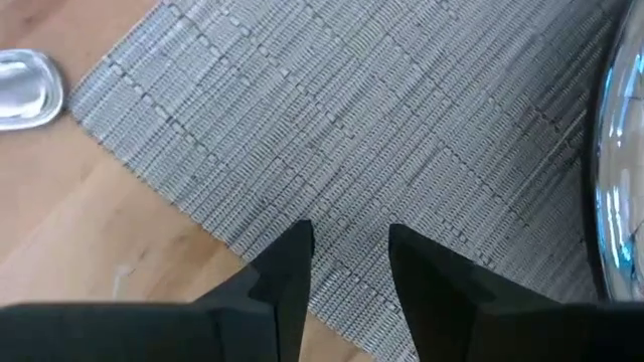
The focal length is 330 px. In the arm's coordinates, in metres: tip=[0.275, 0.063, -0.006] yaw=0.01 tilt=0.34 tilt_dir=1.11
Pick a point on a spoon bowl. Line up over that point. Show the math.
Spoon bowl: pixel (29, 92)
Going straight down, the gripper lands at: (354, 241)
Error right in the picture ≈ -0.093 m
Error up in the picture ≈ 0.046 m
Picture right, in the arm's axes = (cos(yaw), sin(yaw)) = (cos(0.01), sin(0.01)) = (1.000, 0.010)
Picture up, in the arm's axes = (-sin(yaw), cos(yaw)) = (-0.010, 1.000)
Move = error right × picture right + error up × picture up = -0.093 × (1.000, 0.010) + 0.046 × (-0.010, 1.000) = (-0.093, 0.045) m
New position = tip + move = (0.275, 0.063) + (-0.093, 0.045) = (0.182, 0.108) m
Distance to move = √((-0.093)² + 0.045²) = 0.103 m
Lined up to begin with (within 0.02 m)? 0.103 ≥ 0.02, so no
